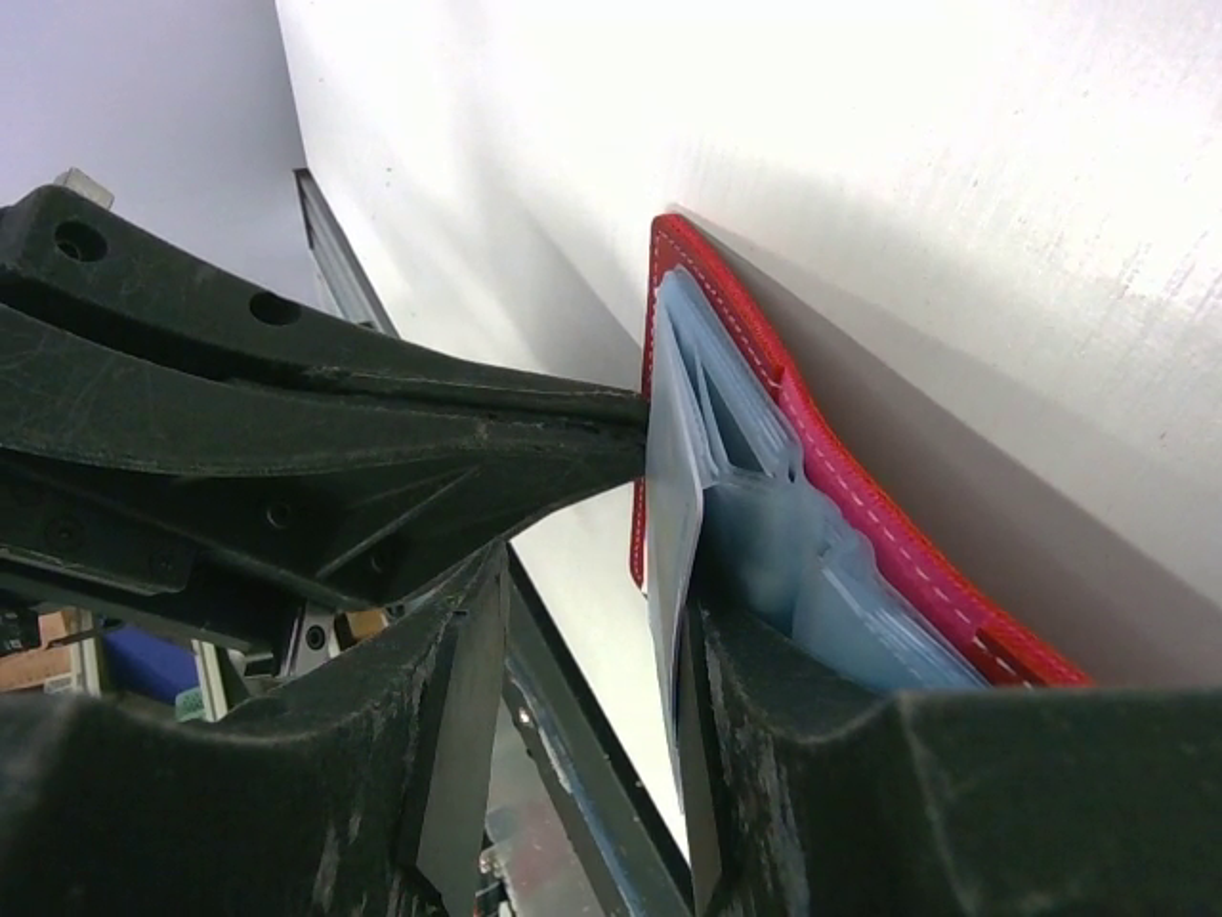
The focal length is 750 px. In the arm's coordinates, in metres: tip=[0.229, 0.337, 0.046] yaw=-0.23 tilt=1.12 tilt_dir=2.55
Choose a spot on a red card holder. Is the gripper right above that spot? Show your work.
Red card holder: at (1007, 654)
Where the gripper would land: (657, 537)
Gap right in the image ~ 0.076 m
Gap up in the image ~ 0.035 m (measured in the arm's xy plane; from this camera angle, the point appears below the landing spot)
Image right, in the arm's axes = (cos(yaw), sin(yaw)) = (cos(-0.23), sin(-0.23)) = (0.974, -0.228)
Image up, in the arm's axes = (-sin(yaw), cos(yaw)) = (0.228, 0.974)
Move = gap right * image right + gap up * image up = 0.076 * (0.974, -0.228) + 0.035 * (0.228, 0.974) = (0.082, 0.017) m
New position = tip + move = (0.229, 0.337) + (0.082, 0.017) = (0.311, 0.354) m
Length of the move = sqrt(0.082**2 + 0.017**2) = 0.084 m
Lined up (within 0.02 m)? 0.084 >= 0.02, so no
